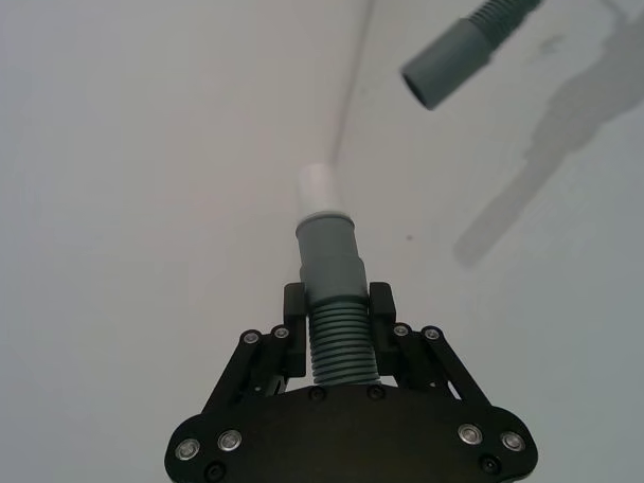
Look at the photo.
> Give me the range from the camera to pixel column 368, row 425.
Around 91 mm.
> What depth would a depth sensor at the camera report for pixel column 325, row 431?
Around 90 mm.
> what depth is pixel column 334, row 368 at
Around 134 mm.
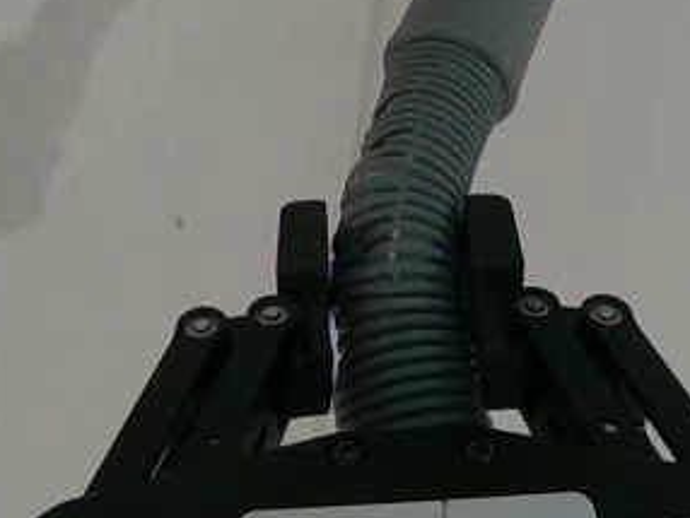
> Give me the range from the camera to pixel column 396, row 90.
Around 167 mm.
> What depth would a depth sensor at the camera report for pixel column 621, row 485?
Around 116 mm.
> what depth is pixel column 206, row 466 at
Around 120 mm.
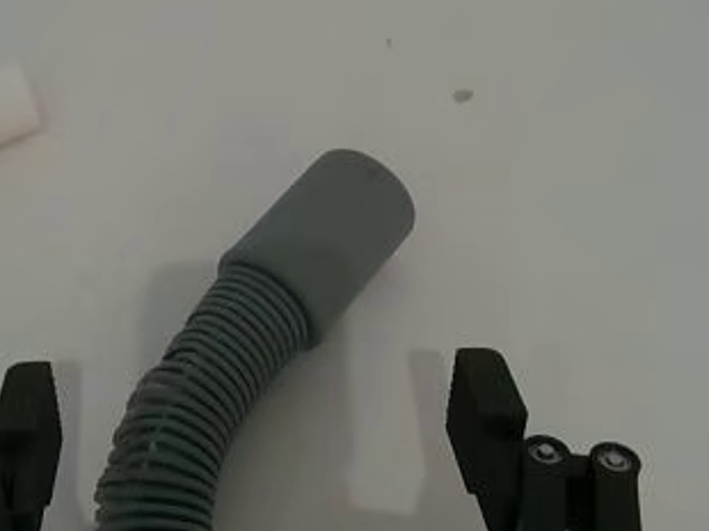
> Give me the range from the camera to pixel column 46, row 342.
Around 203 mm.
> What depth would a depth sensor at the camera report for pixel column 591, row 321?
Around 225 mm.
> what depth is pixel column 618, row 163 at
Around 252 mm.
